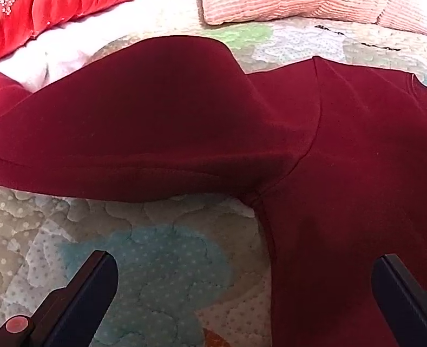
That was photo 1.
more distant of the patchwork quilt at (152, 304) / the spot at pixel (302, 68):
The spot at pixel (302, 68).
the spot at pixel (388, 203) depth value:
7.2 in.
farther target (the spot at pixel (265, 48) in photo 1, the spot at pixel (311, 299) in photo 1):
The spot at pixel (265, 48) in photo 1.
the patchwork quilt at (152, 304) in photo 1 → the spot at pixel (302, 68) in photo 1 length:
9.2 in.
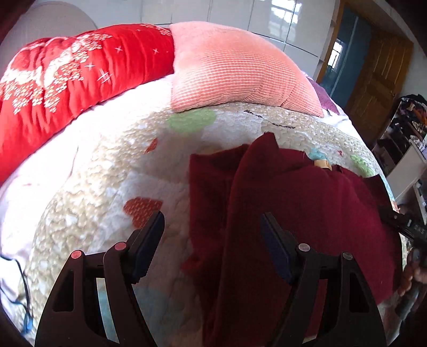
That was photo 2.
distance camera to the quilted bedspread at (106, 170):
7.6 in.
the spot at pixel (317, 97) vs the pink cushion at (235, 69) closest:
The pink cushion at (235, 69).
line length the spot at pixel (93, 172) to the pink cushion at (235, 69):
11.6 in.
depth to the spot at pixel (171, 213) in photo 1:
7.6 in.
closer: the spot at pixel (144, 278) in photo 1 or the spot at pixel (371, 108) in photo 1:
The spot at pixel (144, 278) in photo 1.
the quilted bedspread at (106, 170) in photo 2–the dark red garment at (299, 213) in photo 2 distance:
9.7 in.
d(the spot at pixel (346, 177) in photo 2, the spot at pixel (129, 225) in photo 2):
13.0 in.
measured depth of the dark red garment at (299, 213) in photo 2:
6.2 in.
